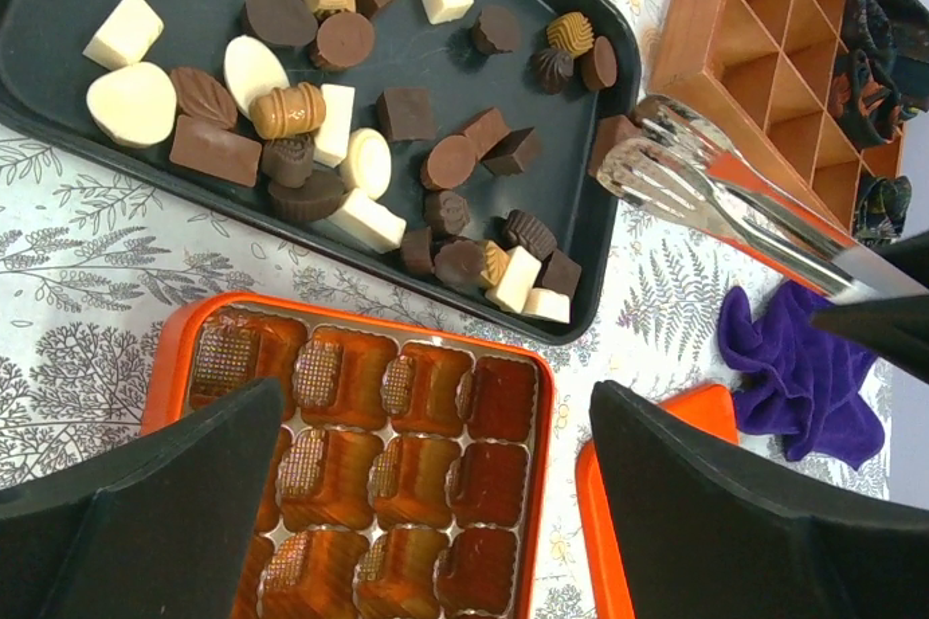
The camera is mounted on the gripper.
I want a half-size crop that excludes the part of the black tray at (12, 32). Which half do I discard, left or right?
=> left
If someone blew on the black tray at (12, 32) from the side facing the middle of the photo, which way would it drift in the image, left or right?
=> left
